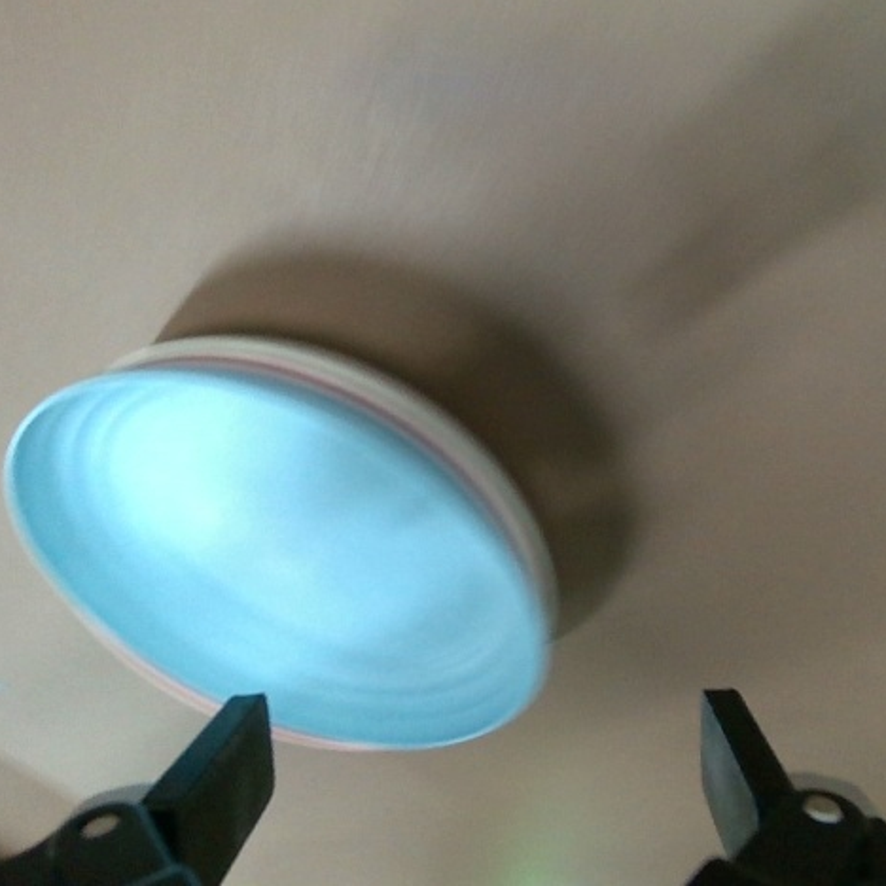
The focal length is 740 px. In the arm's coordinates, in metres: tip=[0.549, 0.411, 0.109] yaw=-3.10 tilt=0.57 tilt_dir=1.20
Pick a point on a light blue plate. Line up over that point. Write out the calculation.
Light blue plate: at (258, 534)
Spot straight below the gripper: (582, 427)
Error right in the picture ~ -0.122 m
Error up in the picture ~ -0.055 m
Picture right, in the arm's axes = (cos(yaw), sin(yaw)) = (cos(-3.10), sin(-3.10)) = (-0.999, -0.042)
Picture up, in the arm's axes = (-sin(yaw), cos(yaw)) = (0.042, -0.999)
Move = error right * picture right + error up * picture up = -0.122 * (-0.999, -0.042) + (-0.055) * (0.042, -0.999) = (0.120, 0.060) m
Goal = tip + move = (0.549, 0.411) + (0.120, 0.060) = (0.669, 0.471) m
Length of the move = sqrt(0.120**2 + 0.060**2) = 0.134 m
Lined up before the move (within 0.02 m)? 0.134 >= 0.02, so no
